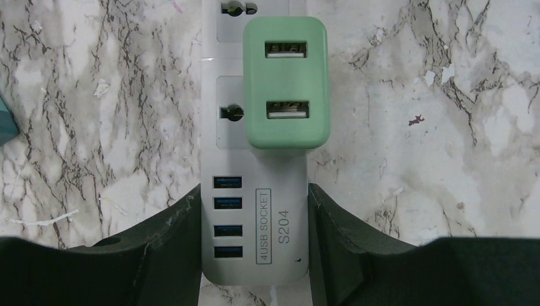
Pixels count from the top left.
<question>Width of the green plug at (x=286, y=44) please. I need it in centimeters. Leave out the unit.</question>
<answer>2.5</answer>
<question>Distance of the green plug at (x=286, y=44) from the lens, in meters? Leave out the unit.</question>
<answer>0.083</answer>
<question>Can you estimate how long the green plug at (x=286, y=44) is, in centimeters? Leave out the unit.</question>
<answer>3.9</answer>
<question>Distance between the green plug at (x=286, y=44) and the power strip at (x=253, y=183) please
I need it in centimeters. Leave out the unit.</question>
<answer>6.3</answer>
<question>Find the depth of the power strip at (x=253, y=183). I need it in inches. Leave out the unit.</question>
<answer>4.9</answer>
